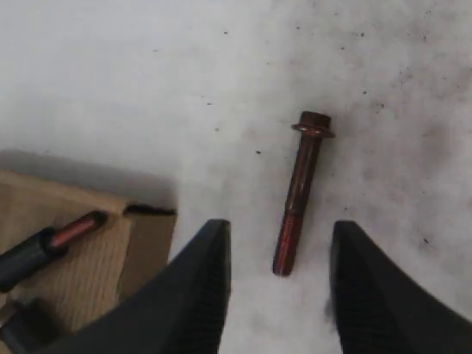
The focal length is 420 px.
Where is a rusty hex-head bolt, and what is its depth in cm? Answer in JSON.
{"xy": [314, 125], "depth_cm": 19.1}
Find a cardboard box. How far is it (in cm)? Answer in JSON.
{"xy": [108, 265], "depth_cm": 22.3}
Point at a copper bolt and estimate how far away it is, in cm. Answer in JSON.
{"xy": [92, 220], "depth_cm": 22.0}
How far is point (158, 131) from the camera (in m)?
0.232
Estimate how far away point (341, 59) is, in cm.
20.7
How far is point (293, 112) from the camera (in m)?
0.210
